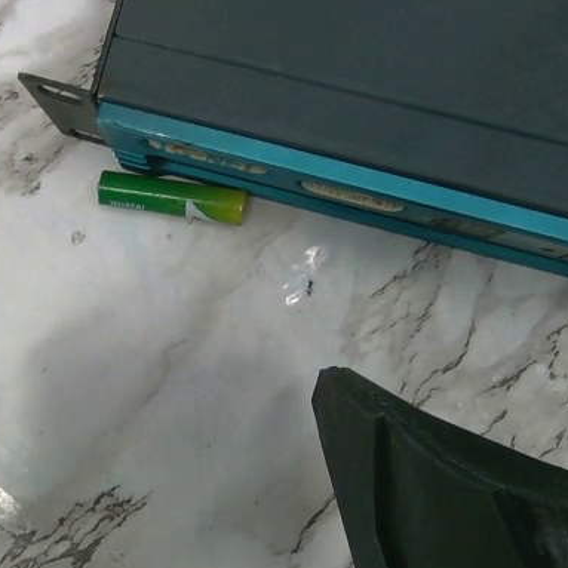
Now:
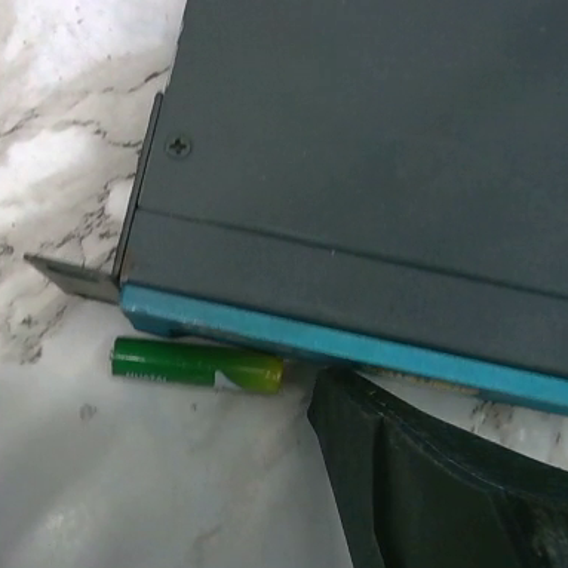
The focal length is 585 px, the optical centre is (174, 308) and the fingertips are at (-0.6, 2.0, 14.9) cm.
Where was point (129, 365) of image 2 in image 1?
[113, 195]
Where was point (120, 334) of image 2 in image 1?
[106, 168]
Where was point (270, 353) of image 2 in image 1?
[235, 183]
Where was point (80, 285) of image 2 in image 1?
[70, 114]
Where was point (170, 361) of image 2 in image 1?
[148, 192]
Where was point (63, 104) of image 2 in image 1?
out of view
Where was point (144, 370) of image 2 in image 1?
[126, 199]
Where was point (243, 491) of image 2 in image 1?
[208, 310]
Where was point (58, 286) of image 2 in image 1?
[55, 125]
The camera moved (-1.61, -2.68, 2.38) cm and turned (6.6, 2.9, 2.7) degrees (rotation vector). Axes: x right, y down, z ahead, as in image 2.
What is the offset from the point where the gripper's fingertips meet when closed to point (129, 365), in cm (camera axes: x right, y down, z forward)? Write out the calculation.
Same point in image 1: (113, 195)
Lens distortion: small
Without the rotation = (113, 195) rotated by (-6.6, -2.9, -2.7) degrees = (80, 267)
Shift in y = 267 − 365 = -98 px
Pixels from centre = 267 − 308 = -41 px
Depth = (focal length × move down − pixels from centre × move ahead) / shift = (585 × (-2.68) − (-41) × 2.38) / (-98) = (-1567.8 − (-97.58)) / (-98) = -1470.22 / (-98) = 15.0 cm
Right of the camera = (x − centre x) × depth / focal length = (129 − 174) × 15.0 / 585 = -1.2 cm
Down from the camera = (y − centre y) × depth / focal length = (365 − 308) × 15.0 / 585 = 1.5 cm
Offset = (right, down, depth) − fingertips = (-1.2, 1.5, 15.0) − (-0.6, 2.0, 14.9) = (-0.6, -0.5, 0.1) cm
Between the fingers? yes
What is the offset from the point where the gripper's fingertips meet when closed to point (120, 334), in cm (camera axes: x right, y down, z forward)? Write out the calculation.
Same point in image 1: (106, 168)
Lens distortion: small
Without the rotation = (106, 168) rotated by (-6.6, -2.9, -2.7) degrees = (73, 241)
Shift in y = 241 − 334 = -93 px
Pixels from centre = 241 − 308 = -67 px
Depth = (focal length × move down − pixels from centre × move ahead) / shift = (585 × (-2.68) − (-67) × 2.38) / (-93) = (-1567.8 − (-159.46)) / (-93) = -1408.34 / (-93) = 15.1 cm
Right of the camera = (x − centre x) × depth / focal length = (120 − 174) × 15.1 / 585 = -1.4 cm
Down from the camera = (y − centre y) × depth / focal length = (334 − 308) × 15.1 / 585 = 0.7 cm
Offset = (right, down, depth) − fingertips = (-1.4, 0.7, 15.1) − (-0.6, 2.0, 14.9) = (-0.8, -1.3, 0.2) cm
Between the fingers? maybe
